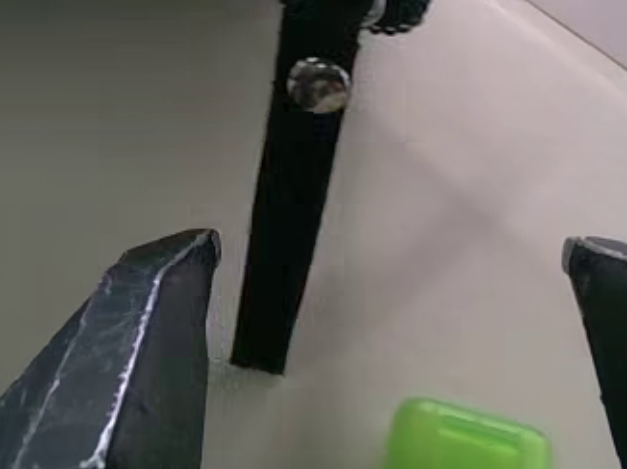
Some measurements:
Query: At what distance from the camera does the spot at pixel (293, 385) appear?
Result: 116 millimeters
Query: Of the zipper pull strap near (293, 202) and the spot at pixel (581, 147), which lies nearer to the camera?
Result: The zipper pull strap near (293, 202)
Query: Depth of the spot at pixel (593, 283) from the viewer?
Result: 100 millimeters
